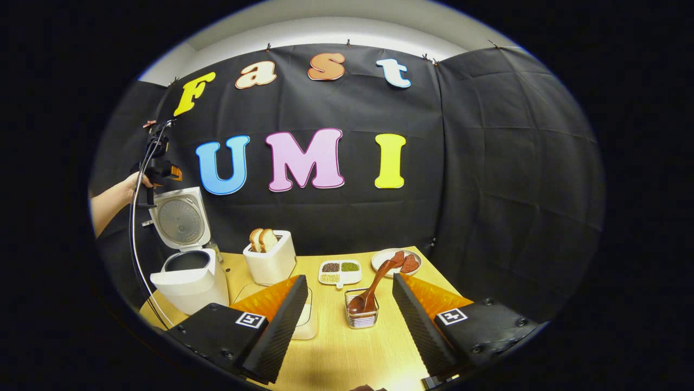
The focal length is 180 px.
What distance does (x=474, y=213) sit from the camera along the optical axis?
748 mm

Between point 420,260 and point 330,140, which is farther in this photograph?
point 330,140

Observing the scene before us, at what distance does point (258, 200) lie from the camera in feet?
2.428

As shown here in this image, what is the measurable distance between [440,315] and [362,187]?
78.7cm

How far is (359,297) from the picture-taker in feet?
1.201

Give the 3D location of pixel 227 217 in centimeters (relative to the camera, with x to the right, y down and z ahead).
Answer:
(-59.9, 9.8, 71.5)

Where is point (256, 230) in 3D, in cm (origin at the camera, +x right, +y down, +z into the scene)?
(-31.3, 11.7, 52.7)

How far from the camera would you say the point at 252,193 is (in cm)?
72.6

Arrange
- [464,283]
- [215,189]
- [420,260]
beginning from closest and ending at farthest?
[420,260] → [215,189] → [464,283]

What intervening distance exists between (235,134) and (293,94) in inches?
13.67

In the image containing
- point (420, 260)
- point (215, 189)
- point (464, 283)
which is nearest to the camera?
point (420, 260)

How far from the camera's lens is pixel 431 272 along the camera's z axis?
54.5 centimetres

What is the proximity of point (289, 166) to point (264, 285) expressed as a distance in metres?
0.570

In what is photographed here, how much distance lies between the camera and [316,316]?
37.7 centimetres

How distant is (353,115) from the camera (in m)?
0.752

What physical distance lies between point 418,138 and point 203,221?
1088 millimetres

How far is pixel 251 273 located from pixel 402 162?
876 mm

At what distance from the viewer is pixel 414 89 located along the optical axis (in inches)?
30.92

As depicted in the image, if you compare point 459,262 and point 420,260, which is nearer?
point 420,260

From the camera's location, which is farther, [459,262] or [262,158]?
[459,262]

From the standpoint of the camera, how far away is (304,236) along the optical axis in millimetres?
825

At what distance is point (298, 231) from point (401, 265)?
505 millimetres

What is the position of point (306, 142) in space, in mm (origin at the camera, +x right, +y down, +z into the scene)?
(-190, -296, 730)
